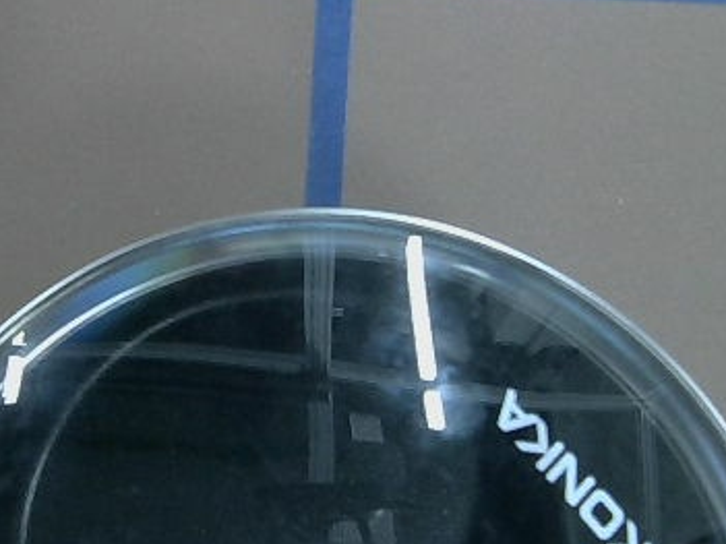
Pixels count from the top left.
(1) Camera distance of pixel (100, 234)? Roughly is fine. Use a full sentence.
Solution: The distance between the camera and pixel (100, 234) comes out to 260 mm.
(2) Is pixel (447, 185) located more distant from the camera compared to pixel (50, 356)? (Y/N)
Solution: Y
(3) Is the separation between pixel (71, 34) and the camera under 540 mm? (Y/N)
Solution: Y
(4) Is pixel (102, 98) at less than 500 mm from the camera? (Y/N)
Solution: Y
